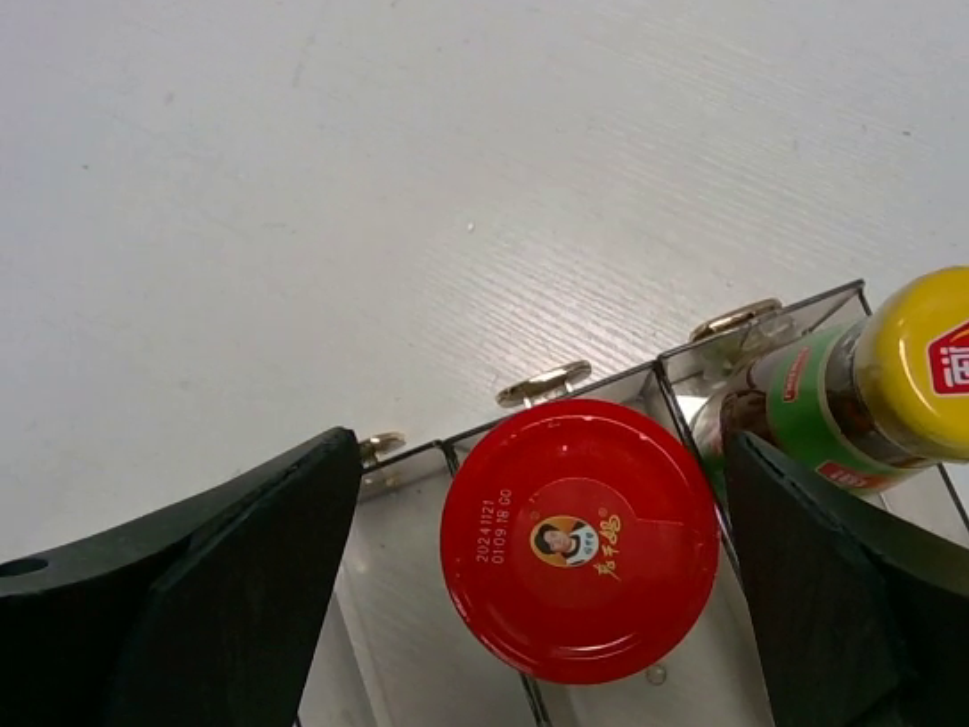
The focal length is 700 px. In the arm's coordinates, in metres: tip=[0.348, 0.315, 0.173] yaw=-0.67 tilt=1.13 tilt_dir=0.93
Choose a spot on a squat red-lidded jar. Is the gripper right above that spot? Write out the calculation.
Squat red-lidded jar: pixel (579, 539)
Spot straight below the gripper: (547, 457)
Offset right in the image ≈ 0.008 m
Offset up in the image ≈ -0.019 m
Image right, in the arm's axes = (cos(yaw), sin(yaw)) = (cos(-0.67), sin(-0.67)) = (0.784, -0.621)
Image up, in the arm's axes = (-sin(yaw), cos(yaw)) = (0.621, 0.784)
Move = offset right × image right + offset up × image up = 0.008 × (0.784, -0.621) + (-0.019) × (0.621, 0.784) = (-0.006, -0.020) m
Target = tip + move = (0.348, 0.315) + (-0.006, -0.020) = (0.342, 0.295) m
Length of the move = √((-0.006)² + (-0.020)²) = 0.021 m
Lined up (within 0.02 m)? 0.021 ≥ 0.02, so no
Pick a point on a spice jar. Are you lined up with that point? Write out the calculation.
Spice jar: pixel (959, 373)
Spot straight below the gripper: (547, 457)
Offset right in the image ≈ 0.071 m
Offset up in the image ≈ 0.007 m
Image right, in the arm's axes = (cos(yaw), sin(yaw)) = (cos(-0.67), sin(-0.67)) = (0.784, -0.621)
Image up, in the arm's axes = (-sin(yaw), cos(yaw)) = (0.621, 0.784)
Move = offset right × image right + offset up × image up = 0.071 × (0.784, -0.621) + 0.007 × (0.621, 0.784) = (0.060, -0.039) m
Target = tip + move = (0.348, 0.315) + (0.060, -0.039) = (0.408, 0.276) m
Length of the move = √(0.060² + (-0.039)²) = 0.072 m
Lined up (within 0.02 m)? 0.072 ≥ 0.02, so no
